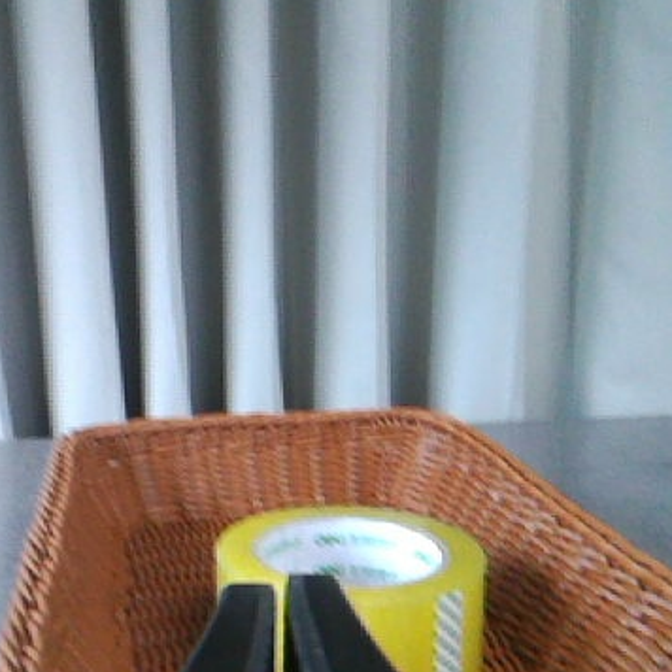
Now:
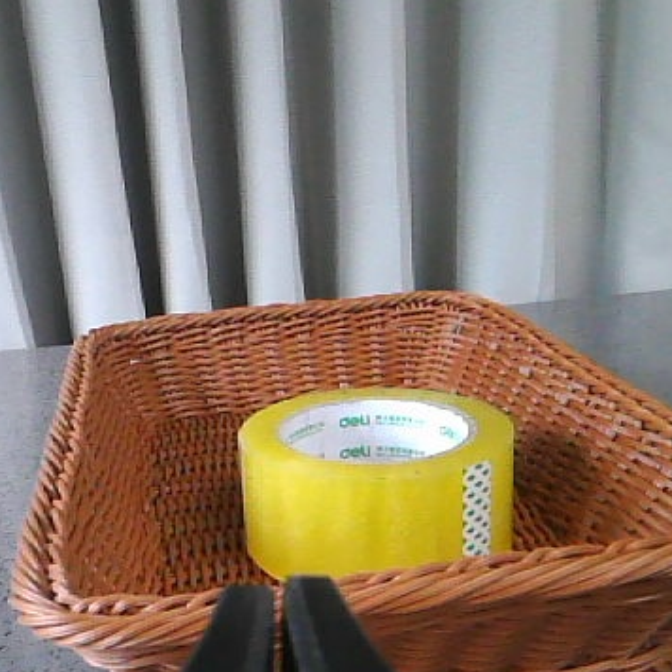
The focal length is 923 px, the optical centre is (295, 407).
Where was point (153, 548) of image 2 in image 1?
[124, 660]
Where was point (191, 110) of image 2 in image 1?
[183, 219]
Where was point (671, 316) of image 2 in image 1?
[635, 442]
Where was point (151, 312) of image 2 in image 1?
[132, 410]
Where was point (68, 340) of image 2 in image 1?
[47, 434]
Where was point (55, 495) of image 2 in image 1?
[32, 605]
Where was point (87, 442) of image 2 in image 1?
[65, 549]
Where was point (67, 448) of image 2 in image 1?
[45, 555]
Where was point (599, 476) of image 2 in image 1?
[567, 609]
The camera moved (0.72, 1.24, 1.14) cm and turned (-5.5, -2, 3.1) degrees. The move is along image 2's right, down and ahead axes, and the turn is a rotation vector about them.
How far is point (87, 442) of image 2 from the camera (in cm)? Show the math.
Match in image 1: (65, 549)
Lens distortion: small
With the camera's turn undone = (65, 549) rotated by (5.5, 2, -3.1) degrees = (107, 470)
Parallax in y = 470 − 442 = 28 px
Pixels from centre = 470 − 407 = 63 px
Depth = (focal length × move down − pixels from centre × move ahead) ÷ parallax = (923 × 1.24 − 63 × 1.14) ÷ 28 = (1144.52 − 71.82) ÷ 28 = 1072.7 ÷ 28 = 38.3 cm
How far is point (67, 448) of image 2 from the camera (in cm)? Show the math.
Match in image 1: (45, 555)
Lens distortion: small
With the camera's turn undone = (45, 555) rotated by (5.5, 2, -3.1) degrees = (88, 477)
Parallax in y = 477 − 448 = 29 px
Pixels from centre = 477 − 407 = 70 px
Depth = (focal length × move down − pixels from centre × move ahead) ÷ parallax = (923 × 1.24 − 70 × 1.14) ÷ 29 = (1144.52 − 79.8) ÷ 29 = 1064.72 ÷ 29 = 36.7 cm
